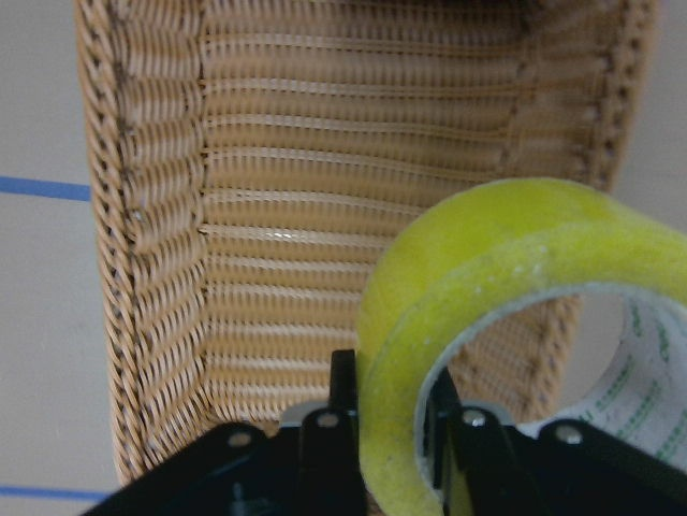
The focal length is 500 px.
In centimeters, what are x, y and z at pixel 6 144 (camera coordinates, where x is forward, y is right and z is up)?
(31.5, -21.7, 7.0)

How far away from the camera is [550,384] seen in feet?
0.892

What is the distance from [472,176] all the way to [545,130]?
5.4 cm

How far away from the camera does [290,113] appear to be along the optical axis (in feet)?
0.961

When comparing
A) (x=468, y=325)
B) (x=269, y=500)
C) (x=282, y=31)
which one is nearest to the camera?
(x=269, y=500)

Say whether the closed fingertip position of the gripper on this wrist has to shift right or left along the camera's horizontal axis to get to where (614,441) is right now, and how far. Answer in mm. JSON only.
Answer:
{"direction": "right", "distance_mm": 42}

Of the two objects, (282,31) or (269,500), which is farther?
(282,31)

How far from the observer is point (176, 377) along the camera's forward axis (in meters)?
0.318

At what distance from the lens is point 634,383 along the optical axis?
0.183 meters

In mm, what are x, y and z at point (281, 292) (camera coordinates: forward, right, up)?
(332, -47, -24)

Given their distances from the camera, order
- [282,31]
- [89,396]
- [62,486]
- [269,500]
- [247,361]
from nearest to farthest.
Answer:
1. [269,500]
2. [282,31]
3. [247,361]
4. [89,396]
5. [62,486]

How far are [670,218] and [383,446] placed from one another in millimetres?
307

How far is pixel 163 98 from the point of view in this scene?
26.6 centimetres

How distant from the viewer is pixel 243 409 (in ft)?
1.186

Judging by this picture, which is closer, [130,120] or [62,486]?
[130,120]

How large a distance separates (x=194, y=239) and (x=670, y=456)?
0.260 metres

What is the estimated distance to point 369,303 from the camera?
0.511 feet

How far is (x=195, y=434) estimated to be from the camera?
0.351 meters

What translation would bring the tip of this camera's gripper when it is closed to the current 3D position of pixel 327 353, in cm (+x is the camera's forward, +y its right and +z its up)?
(19.0, -2.8, -2.9)

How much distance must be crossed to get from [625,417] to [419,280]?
0.355 feet

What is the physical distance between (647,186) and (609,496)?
0.300 meters

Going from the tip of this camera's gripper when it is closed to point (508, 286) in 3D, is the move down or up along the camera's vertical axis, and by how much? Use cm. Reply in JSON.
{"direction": "up", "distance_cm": 3.1}

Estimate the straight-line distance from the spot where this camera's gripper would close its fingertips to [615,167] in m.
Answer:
0.158

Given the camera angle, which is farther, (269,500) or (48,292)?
(48,292)

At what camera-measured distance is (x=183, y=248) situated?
0.301 meters

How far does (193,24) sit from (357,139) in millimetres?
109

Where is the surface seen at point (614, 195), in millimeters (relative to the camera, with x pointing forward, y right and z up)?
(335, 175, 41)
